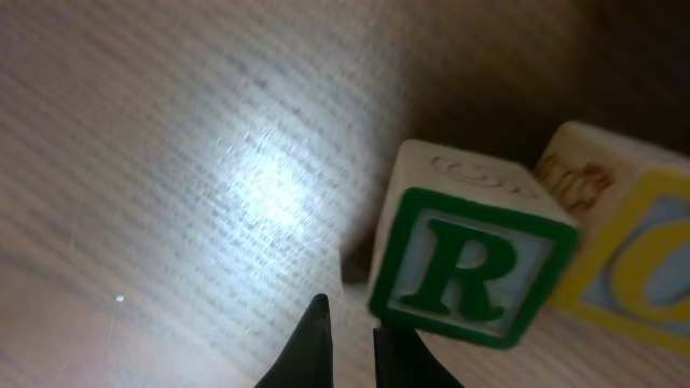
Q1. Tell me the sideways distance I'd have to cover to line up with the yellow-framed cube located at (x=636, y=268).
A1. Right: 1.9 in

